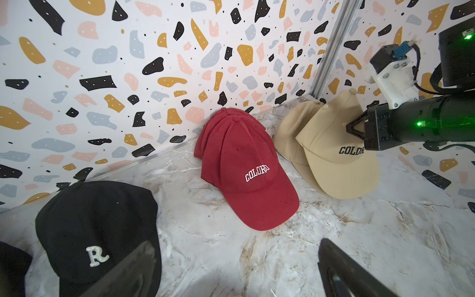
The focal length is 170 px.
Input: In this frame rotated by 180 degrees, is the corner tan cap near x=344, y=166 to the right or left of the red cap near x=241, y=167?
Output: Left
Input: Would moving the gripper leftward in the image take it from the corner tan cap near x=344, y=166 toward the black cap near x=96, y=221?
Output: Yes
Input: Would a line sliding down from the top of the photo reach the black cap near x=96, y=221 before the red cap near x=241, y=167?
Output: No
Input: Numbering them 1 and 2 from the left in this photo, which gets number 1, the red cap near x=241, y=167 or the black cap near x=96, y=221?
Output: The black cap
